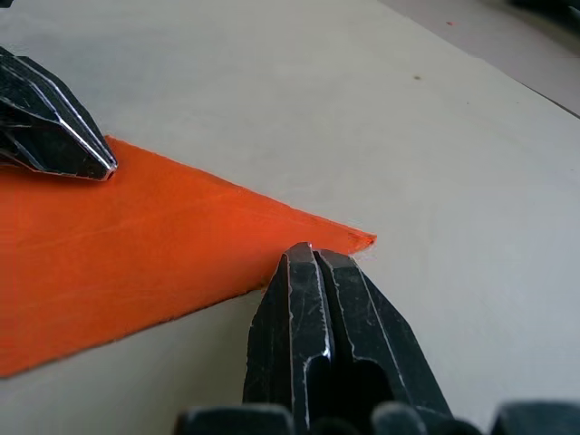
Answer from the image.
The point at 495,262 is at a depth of 11.8cm.
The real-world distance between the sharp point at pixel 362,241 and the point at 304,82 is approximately 9.1cm.
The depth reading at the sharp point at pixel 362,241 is 11.6cm.
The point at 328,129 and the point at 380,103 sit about 3.6cm from each other.
